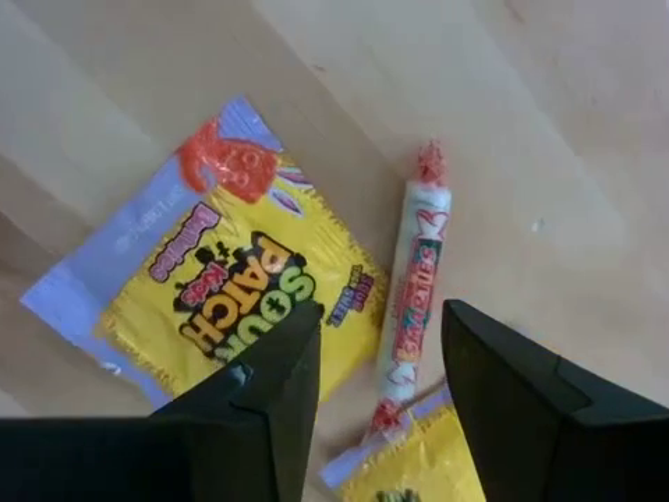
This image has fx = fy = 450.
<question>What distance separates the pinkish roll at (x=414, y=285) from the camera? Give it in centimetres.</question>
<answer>about 12.9 cm</answer>
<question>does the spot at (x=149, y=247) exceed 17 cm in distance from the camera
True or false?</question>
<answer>false</answer>
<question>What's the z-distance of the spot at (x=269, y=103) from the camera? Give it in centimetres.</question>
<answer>about 12.6 cm</answer>
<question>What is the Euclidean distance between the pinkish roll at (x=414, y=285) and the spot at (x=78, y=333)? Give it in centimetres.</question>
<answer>about 9.6 cm</answer>
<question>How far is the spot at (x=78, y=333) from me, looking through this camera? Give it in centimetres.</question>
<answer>about 13.0 cm</answer>
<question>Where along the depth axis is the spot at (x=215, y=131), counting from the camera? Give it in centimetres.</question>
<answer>about 12.5 cm</answer>
